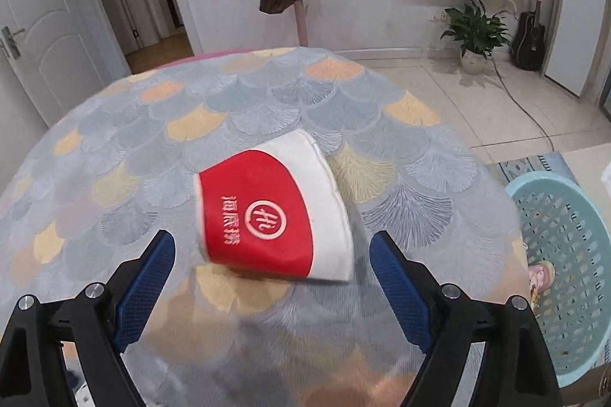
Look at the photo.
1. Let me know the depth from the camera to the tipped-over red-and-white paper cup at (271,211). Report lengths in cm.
approximately 12.6 cm
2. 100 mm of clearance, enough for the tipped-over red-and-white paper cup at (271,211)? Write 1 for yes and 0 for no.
1
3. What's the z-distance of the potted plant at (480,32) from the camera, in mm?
approximately 1183 mm
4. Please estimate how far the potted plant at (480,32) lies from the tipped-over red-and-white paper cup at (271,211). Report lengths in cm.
approximately 186.7 cm
